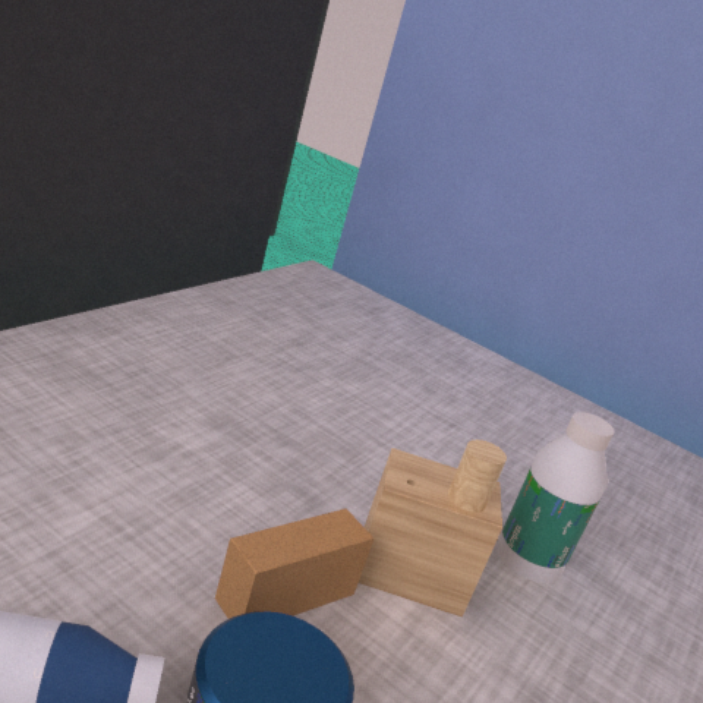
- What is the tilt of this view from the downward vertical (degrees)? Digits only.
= 65
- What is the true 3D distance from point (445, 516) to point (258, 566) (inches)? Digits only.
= 5
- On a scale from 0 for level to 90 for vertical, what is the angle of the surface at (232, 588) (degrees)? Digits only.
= 90
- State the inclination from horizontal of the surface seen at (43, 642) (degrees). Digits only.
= 7
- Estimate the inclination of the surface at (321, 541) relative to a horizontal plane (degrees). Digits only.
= 0
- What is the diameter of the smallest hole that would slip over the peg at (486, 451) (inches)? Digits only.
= 1
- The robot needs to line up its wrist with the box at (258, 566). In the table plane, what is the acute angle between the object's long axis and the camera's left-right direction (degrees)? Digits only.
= 37
